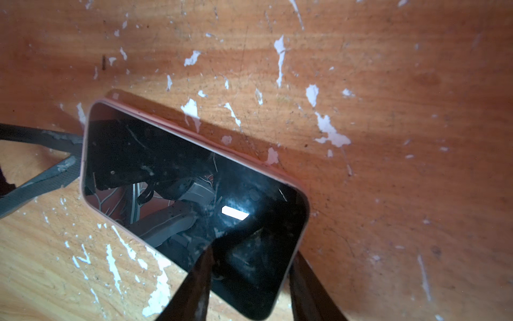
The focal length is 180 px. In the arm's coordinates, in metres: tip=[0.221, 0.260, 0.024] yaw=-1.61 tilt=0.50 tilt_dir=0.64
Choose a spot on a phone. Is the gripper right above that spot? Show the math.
Phone: pixel (177, 188)
Going straight down, the gripper lands at: (250, 254)
Error right in the image: about -0.045 m
Error up in the image: about 0.030 m
Image right, in the arm's axes = (cos(yaw), sin(yaw)) = (cos(-1.61), sin(-1.61)) = (-0.039, -0.999)
Image up, in the arm's axes = (-sin(yaw), cos(yaw)) = (0.999, -0.039)
Move = error right * image right + error up * image up = -0.045 * (-0.039, -0.999) + 0.030 * (0.999, -0.039) = (0.032, 0.044) m
Target = tip + move = (0.221, 0.260) + (0.032, 0.044) = (0.253, 0.304) m
Distance to move = sqrt(0.032^2 + 0.044^2) = 0.054 m
Lined up (within 0.02 m)? 0.054 >= 0.02, so no
